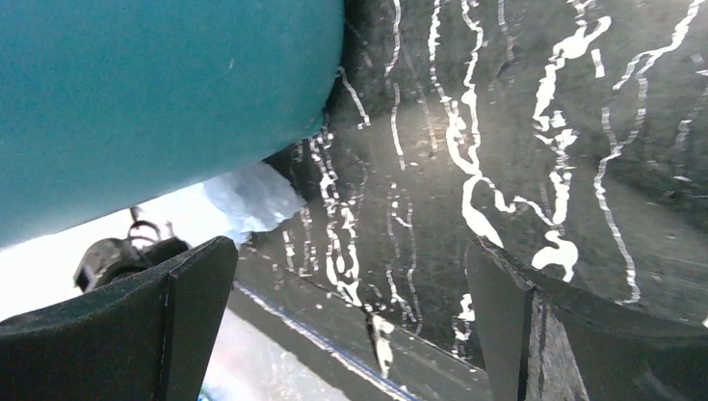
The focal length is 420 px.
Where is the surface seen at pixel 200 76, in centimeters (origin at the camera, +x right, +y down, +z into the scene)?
(-6.7, -5.4, 18.5)

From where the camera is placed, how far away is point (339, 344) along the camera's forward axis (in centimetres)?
40.3

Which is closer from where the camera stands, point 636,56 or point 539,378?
point 539,378

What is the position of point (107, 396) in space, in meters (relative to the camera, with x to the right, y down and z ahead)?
(-0.046, 0.037, 0.079)

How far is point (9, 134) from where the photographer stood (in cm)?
14.0

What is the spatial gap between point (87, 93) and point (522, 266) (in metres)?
0.157

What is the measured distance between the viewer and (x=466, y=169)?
0.758 ft

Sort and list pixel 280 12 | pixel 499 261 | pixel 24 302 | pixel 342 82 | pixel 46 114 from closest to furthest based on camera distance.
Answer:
pixel 499 261 → pixel 46 114 → pixel 280 12 → pixel 342 82 → pixel 24 302

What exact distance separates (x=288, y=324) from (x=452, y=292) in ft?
0.846

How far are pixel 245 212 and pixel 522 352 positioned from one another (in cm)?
24.2

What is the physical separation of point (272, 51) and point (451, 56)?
0.092m

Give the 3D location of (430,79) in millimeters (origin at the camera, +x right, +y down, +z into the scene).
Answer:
(43, -67, 231)

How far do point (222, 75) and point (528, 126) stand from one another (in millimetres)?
146

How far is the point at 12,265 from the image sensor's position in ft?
2.430

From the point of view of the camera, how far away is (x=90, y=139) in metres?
0.161

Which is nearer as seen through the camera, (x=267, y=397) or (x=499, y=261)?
(x=499, y=261)

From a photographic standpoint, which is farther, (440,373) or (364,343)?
(364,343)

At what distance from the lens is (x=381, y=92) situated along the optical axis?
0.260 m

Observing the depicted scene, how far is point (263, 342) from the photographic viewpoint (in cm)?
55.0

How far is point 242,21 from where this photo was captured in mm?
190

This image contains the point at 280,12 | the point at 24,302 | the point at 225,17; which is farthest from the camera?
the point at 24,302

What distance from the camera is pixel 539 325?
87mm

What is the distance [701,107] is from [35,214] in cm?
25.6
